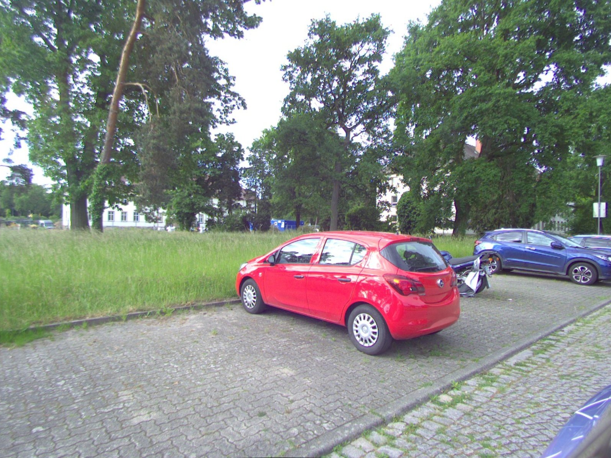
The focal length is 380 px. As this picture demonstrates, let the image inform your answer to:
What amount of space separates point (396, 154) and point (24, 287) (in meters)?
25.0

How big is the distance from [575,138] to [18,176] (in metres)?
48.1

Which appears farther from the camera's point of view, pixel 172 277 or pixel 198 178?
pixel 198 178

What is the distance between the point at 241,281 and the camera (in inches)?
269

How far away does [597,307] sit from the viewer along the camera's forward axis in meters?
8.17

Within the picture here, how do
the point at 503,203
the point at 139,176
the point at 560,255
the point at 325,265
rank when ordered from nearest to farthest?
the point at 325,265, the point at 560,255, the point at 139,176, the point at 503,203

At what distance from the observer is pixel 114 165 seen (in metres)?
24.1

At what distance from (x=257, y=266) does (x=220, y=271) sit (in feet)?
5.47

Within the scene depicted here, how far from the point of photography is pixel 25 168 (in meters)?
34.0

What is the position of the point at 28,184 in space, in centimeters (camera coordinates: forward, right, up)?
(3486, -2658, 408)

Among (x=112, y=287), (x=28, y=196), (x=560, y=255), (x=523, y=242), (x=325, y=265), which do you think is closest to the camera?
(x=325, y=265)

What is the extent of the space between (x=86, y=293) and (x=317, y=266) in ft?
13.0

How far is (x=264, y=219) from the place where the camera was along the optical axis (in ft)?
169

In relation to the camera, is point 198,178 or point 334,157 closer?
point 334,157

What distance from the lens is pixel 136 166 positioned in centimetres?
2362

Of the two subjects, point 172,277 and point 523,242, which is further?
point 523,242

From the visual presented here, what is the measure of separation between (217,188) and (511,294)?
48.0m

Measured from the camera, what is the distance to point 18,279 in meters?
5.73

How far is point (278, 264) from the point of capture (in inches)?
241

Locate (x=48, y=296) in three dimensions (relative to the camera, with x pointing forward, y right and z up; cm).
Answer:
(573, -404, -102)

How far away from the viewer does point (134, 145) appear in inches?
947

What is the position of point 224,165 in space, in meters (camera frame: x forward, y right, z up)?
(52.59, -11.43, 8.52)

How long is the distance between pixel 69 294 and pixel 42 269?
0.72 metres
